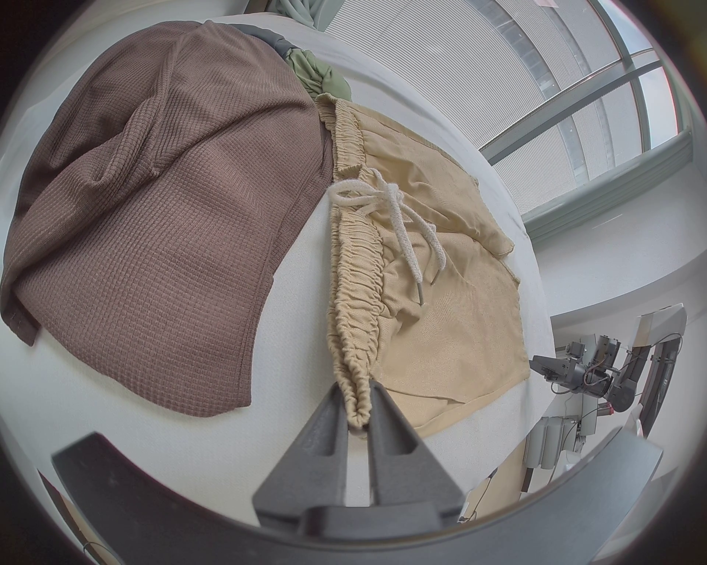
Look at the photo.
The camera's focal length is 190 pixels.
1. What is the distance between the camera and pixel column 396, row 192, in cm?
Approximately 12.3 cm.
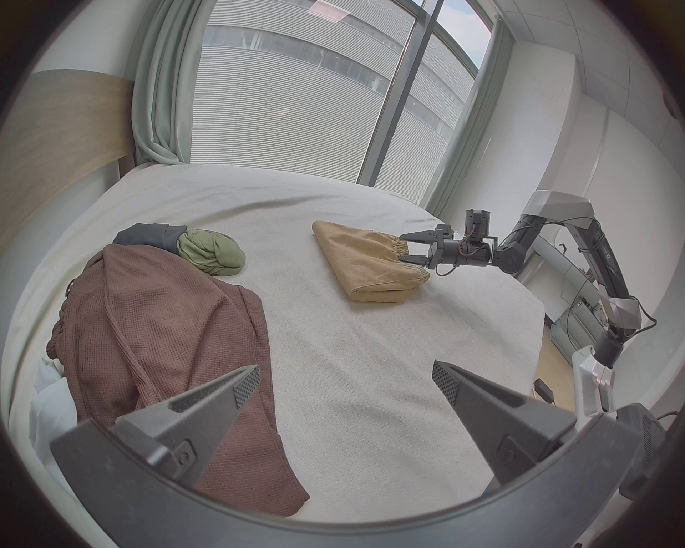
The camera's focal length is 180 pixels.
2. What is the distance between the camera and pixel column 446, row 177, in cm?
Approximately 158.2 cm.
